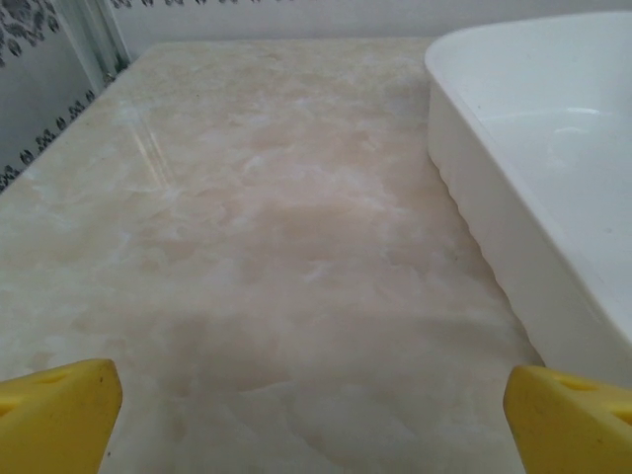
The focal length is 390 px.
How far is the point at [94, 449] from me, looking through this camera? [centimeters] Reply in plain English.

The camera sees the point at [94, 449] at a depth of 8 centimetres.

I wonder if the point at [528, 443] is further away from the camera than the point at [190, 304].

No

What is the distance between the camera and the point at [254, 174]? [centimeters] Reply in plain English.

In camera coordinates, the point at [254, 174] has a depth of 26 centimetres.

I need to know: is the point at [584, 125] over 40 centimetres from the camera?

No

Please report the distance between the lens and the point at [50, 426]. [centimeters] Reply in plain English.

The point at [50, 426] lies at roughly 7 centimetres from the camera.

